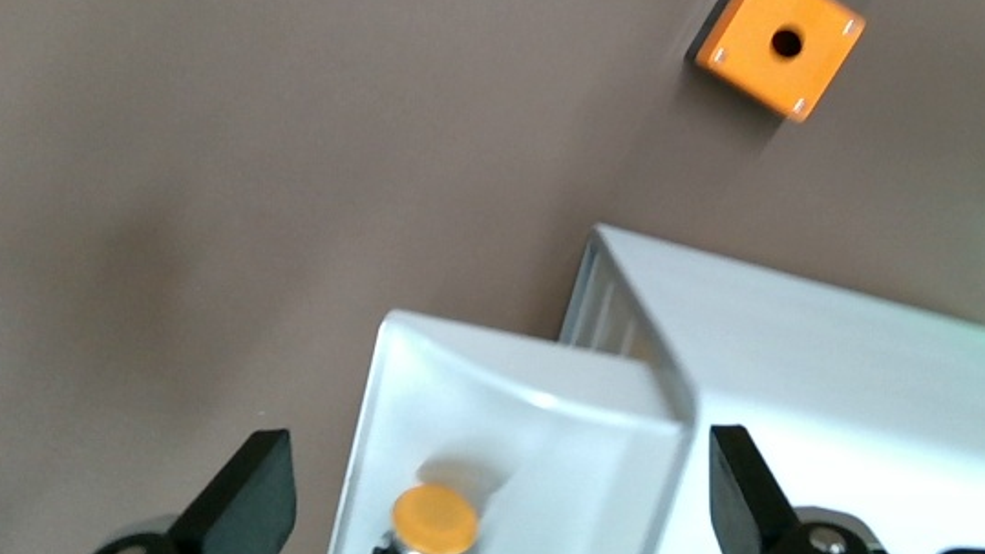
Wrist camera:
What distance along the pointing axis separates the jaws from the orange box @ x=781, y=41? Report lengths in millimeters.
301

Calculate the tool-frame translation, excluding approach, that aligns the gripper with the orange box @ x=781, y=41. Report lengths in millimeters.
163 to the right / 116 up

